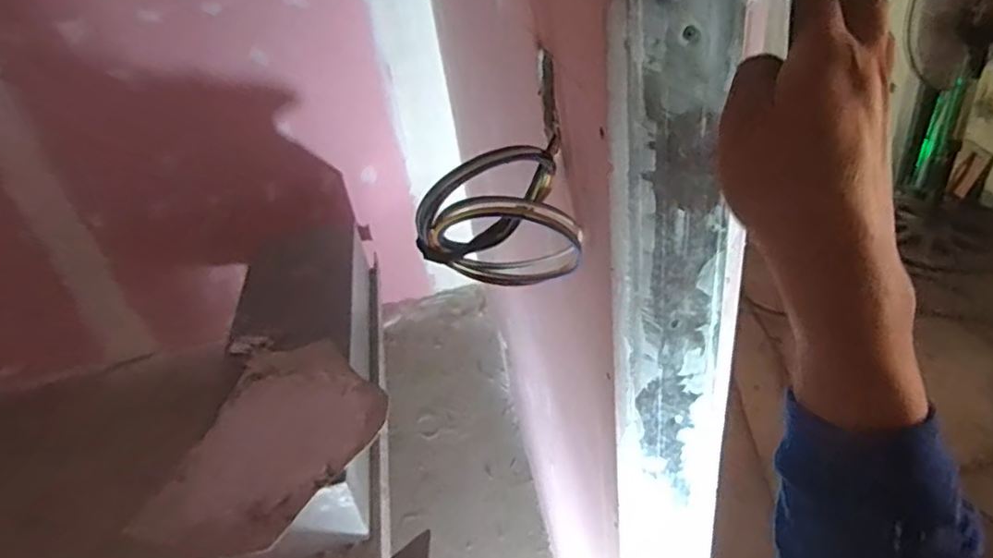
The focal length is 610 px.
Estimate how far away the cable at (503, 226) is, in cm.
48.0
